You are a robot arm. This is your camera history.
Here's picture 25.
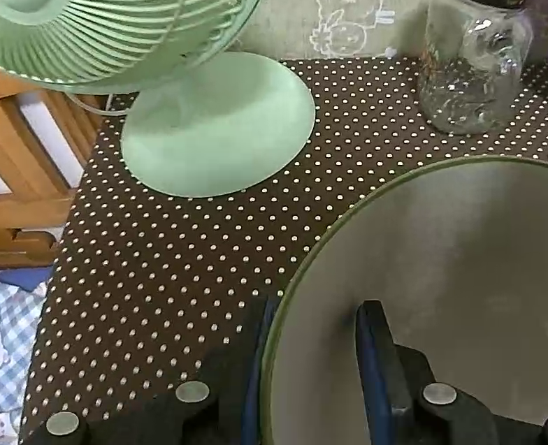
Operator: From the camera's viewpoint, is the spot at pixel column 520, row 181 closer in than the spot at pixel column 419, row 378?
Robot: No
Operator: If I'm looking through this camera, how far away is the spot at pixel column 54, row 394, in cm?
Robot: 24.9
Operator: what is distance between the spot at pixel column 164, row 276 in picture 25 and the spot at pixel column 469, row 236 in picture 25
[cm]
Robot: 22.4
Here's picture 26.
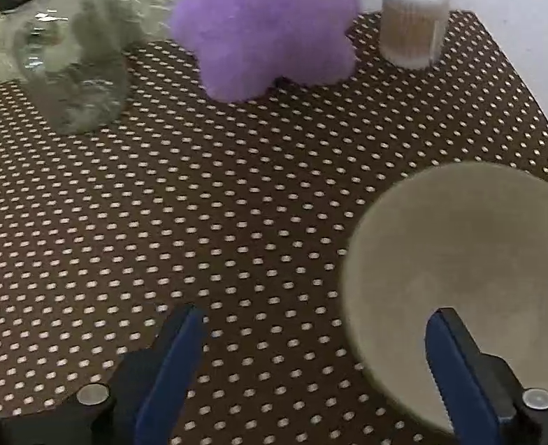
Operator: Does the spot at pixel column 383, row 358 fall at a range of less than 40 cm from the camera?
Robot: Yes
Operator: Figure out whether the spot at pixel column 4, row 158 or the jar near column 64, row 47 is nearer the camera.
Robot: jar near column 64, row 47
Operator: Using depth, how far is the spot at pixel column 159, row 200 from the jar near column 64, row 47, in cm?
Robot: 12.5
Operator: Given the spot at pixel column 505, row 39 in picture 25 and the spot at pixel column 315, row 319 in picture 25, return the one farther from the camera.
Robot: spot at pixel column 505, row 39 in picture 25
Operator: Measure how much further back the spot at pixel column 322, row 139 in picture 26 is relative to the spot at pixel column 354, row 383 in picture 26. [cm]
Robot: 8.7
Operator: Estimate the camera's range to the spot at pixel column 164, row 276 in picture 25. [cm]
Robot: 29.4
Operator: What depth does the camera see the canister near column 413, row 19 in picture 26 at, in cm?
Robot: 28.5
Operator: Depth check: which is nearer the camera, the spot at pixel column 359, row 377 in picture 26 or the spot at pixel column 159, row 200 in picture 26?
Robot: spot at pixel column 359, row 377 in picture 26
